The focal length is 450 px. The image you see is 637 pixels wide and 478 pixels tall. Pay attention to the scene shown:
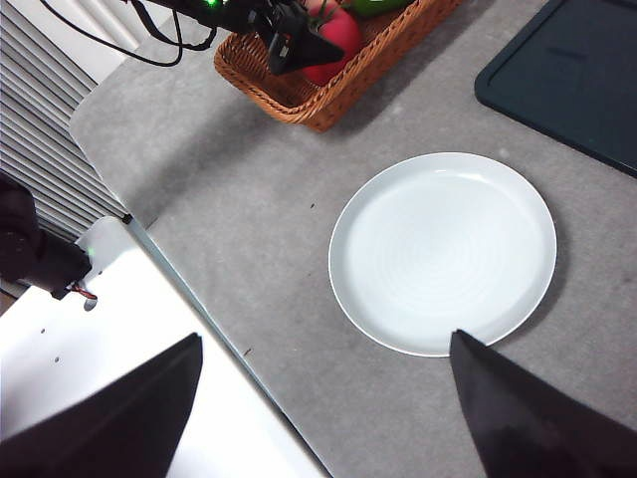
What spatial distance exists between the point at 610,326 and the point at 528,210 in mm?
105

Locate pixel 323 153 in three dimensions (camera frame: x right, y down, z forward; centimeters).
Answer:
(-0.3, -9.1, 48.8)

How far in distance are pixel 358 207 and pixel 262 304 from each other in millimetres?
132

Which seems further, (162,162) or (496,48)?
(162,162)

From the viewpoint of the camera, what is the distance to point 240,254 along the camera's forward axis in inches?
18.52

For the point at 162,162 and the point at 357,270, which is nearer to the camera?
the point at 357,270

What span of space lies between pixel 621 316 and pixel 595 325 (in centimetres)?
1.8

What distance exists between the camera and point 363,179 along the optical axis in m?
0.453

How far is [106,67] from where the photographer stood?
132.4cm

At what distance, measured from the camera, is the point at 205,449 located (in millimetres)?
389

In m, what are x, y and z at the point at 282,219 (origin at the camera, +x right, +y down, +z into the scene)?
(-0.047, -0.019, 0.470)

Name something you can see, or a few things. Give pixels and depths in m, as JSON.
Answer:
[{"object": "tomato", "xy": [338, 41], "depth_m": 0.454}]

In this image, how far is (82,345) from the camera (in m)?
0.493

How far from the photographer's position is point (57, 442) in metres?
0.072

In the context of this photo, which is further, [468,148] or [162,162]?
[162,162]

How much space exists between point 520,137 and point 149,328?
1.342 feet

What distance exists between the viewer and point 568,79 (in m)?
0.410

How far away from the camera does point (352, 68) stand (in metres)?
0.434
